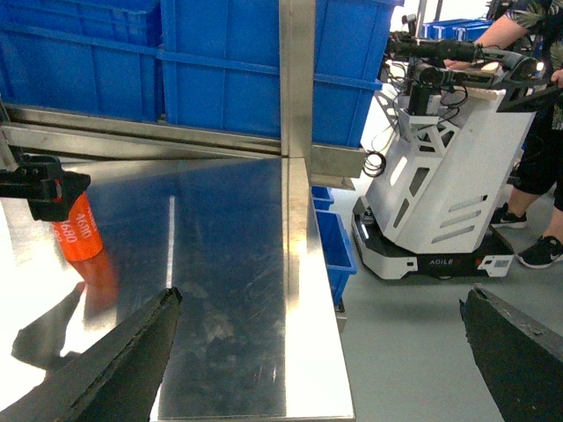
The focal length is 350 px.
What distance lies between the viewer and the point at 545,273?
1.65 meters

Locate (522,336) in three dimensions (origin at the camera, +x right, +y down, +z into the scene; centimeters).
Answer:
(5.1, 2.6, 7.5)

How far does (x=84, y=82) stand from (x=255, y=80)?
39.7cm

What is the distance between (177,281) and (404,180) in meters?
1.24

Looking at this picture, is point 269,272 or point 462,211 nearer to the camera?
point 269,272

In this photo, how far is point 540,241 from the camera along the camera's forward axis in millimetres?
1679

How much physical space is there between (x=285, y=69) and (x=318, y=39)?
0.12 m

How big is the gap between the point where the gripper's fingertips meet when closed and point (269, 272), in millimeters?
336

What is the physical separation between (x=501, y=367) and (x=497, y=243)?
1.75m

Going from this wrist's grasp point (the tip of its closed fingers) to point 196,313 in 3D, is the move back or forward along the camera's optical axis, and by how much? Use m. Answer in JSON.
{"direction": "forward", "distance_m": 0.271}

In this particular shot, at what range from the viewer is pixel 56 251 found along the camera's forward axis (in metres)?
0.47

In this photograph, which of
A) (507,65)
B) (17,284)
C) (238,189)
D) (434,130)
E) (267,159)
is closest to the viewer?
(17,284)

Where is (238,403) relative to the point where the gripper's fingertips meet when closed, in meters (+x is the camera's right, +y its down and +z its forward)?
(-0.048, 0.130, 0.185)

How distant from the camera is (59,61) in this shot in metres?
0.77

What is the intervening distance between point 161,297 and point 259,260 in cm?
36.0

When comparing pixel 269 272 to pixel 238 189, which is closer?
pixel 269 272

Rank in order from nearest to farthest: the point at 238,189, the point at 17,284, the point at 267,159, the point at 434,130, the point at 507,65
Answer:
the point at 17,284, the point at 238,189, the point at 267,159, the point at 507,65, the point at 434,130

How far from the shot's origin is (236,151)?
0.78 metres

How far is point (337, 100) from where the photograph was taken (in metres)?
0.78

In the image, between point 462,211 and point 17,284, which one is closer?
point 17,284

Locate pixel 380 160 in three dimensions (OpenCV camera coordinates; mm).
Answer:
(459, -282, 1710)

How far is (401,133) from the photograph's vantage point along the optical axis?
1.51 meters

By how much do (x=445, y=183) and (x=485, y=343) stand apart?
1.45 metres

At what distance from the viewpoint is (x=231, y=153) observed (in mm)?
769

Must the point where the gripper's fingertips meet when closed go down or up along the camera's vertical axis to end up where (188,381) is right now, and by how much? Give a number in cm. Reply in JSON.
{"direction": "down", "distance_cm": 12.0}

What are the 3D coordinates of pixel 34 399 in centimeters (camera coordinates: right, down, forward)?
(-4.6, 3.3, 6.4)

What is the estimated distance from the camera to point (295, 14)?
611 mm
